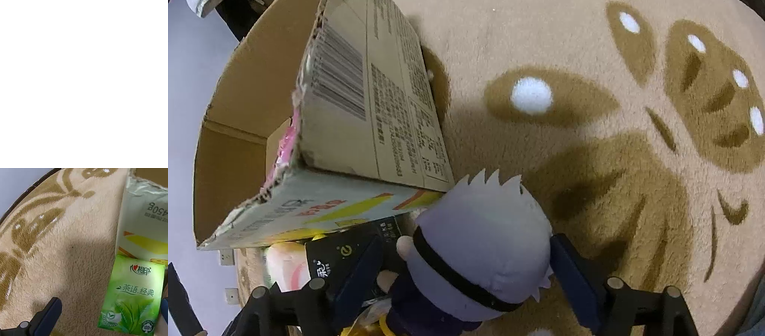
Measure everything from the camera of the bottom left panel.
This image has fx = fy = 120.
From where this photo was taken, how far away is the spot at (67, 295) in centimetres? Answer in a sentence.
The spot at (67, 295) sits 13.7 cm from the camera.
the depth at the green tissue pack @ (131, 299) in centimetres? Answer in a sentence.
The green tissue pack @ (131, 299) is at a depth of 9.6 cm.
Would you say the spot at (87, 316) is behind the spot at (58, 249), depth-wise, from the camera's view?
no
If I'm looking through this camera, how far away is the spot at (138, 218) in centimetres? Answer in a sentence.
The spot at (138, 218) sits 6.0 cm from the camera.
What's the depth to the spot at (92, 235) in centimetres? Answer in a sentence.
The depth of the spot at (92, 235) is 15.9 cm.
